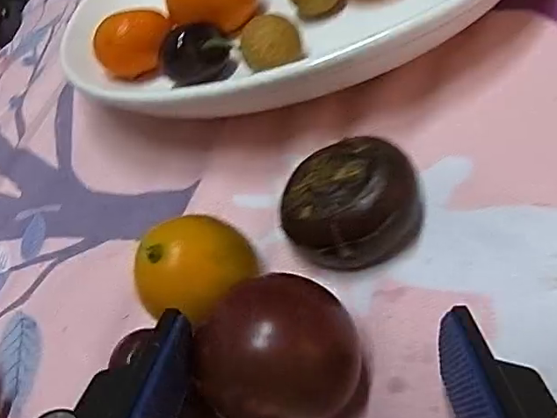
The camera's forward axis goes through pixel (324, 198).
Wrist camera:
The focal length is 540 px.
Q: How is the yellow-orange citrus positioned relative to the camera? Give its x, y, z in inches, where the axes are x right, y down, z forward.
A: (-1.3, 0.9, 5.4)
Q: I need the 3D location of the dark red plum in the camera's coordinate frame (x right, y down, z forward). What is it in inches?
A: (-0.3, 1.4, 4.3)
